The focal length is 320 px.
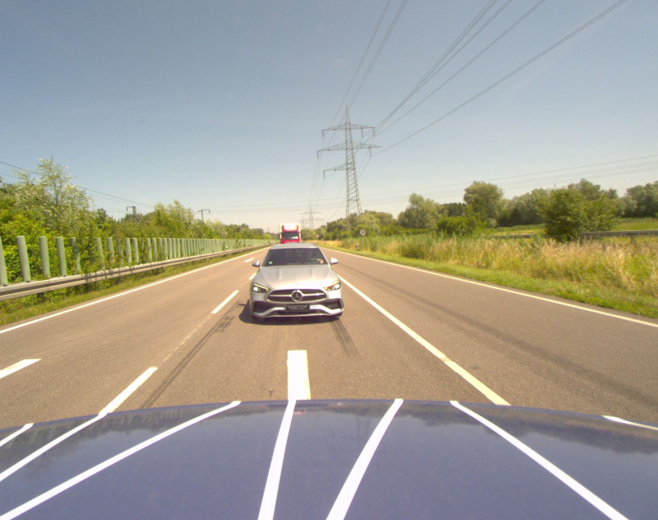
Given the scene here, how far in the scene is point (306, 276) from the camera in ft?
21.5

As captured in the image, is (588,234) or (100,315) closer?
(100,315)

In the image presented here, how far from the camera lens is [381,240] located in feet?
104

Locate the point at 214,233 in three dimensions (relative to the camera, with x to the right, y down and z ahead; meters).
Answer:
(-13.19, -2.98, 34.33)

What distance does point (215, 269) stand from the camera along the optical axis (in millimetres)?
18455

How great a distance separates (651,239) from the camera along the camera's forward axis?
54.2ft

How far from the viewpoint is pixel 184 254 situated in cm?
1925

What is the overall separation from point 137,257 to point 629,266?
17541mm

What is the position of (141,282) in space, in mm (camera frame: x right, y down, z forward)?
(-8129, 981, 12776)

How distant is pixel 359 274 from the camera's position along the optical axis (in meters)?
14.4

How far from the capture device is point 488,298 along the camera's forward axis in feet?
28.4

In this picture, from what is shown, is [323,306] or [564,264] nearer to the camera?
[323,306]

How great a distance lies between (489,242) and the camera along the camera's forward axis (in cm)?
1702

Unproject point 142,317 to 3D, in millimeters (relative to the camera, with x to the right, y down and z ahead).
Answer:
(-4433, 1342, 7026)

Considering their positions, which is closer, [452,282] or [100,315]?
[100,315]

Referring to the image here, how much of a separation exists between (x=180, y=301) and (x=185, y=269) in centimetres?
929

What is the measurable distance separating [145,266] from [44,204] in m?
4.77

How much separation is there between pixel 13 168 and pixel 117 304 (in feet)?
47.4

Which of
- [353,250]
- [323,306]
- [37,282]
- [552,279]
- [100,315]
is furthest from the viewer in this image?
[353,250]

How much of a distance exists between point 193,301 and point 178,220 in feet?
77.0

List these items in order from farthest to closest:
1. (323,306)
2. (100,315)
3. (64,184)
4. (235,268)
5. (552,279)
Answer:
(235,268) > (64,184) > (552,279) > (100,315) > (323,306)

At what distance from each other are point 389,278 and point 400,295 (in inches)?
145

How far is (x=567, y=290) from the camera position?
9165mm
